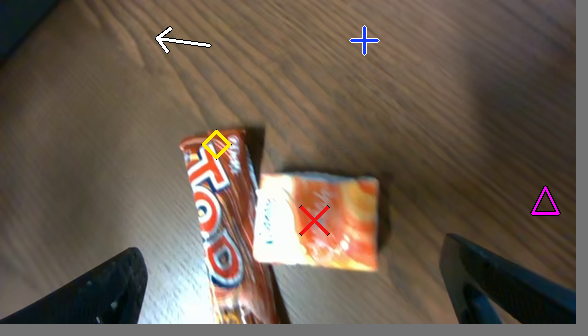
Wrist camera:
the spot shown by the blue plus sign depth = 209 mm.
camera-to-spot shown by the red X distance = 164 mm.
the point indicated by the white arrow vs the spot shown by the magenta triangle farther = The point indicated by the white arrow.
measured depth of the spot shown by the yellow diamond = 191 mm.
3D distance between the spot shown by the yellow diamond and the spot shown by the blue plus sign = 128 mm.
